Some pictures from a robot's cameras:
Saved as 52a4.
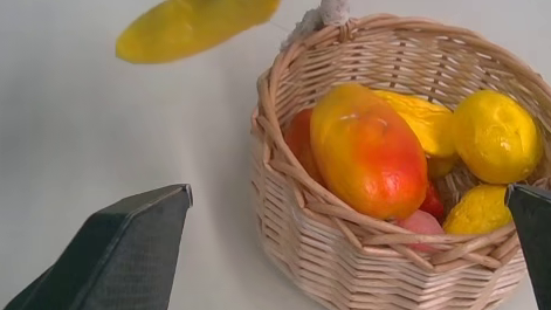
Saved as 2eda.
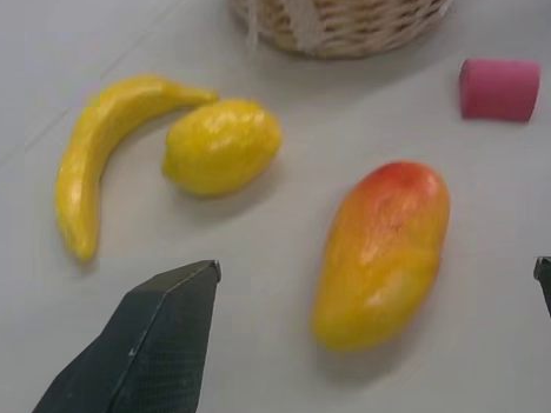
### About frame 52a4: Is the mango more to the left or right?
right

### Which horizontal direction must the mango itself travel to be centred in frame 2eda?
left

